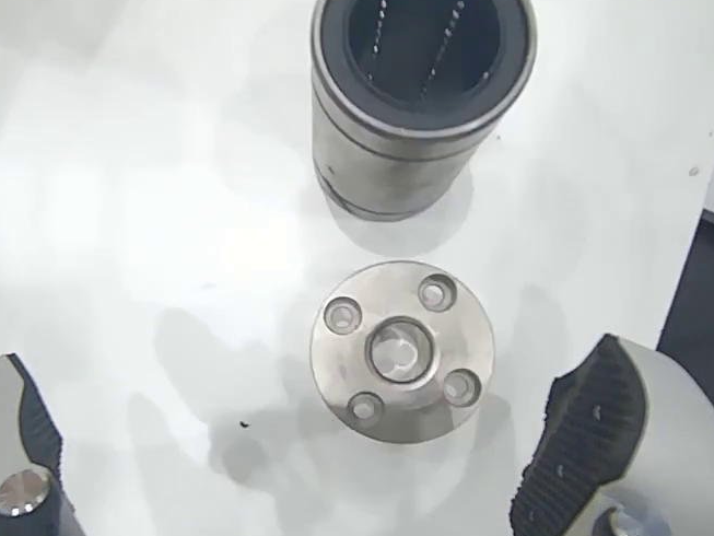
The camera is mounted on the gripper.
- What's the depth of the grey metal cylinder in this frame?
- It's roughly 5.9 inches from the lens.
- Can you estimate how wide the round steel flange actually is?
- 2.4 inches wide.
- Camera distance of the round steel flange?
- It's 6.9 inches away.
